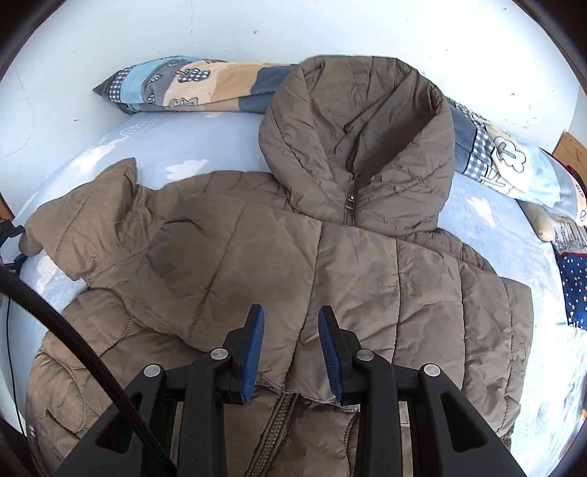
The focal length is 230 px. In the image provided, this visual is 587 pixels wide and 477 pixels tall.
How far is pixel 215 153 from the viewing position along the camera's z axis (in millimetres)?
380

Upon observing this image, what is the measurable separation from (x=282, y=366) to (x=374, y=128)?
1.123 ft

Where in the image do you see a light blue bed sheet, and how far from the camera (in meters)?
(220,146), 0.398 meters

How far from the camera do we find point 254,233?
0.186m

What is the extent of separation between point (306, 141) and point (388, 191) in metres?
0.119

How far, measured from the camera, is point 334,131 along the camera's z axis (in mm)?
315

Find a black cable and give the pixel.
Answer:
[55, 315]

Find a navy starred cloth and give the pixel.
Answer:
(572, 286)

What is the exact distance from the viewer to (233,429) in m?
0.115

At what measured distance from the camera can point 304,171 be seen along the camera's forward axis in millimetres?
257

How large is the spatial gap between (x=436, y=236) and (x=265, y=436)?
276 millimetres

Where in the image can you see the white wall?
(330, 26)

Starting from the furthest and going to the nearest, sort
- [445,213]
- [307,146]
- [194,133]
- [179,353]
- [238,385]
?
1. [194,133]
2. [445,213]
3. [307,146]
4. [179,353]
5. [238,385]

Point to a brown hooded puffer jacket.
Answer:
(293,264)

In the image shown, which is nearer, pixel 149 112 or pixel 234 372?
pixel 234 372

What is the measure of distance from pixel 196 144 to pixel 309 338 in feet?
1.441

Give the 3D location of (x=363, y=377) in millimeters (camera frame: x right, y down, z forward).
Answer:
(26, 43, 67)

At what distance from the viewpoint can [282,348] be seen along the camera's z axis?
15.1cm

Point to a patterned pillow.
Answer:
(190, 88)

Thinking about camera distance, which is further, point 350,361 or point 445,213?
point 445,213

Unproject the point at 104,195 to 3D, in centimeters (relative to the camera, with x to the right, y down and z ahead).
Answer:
(-20.9, -6.6, 18.5)

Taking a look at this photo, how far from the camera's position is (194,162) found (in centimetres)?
36.0

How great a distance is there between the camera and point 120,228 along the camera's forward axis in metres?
0.193
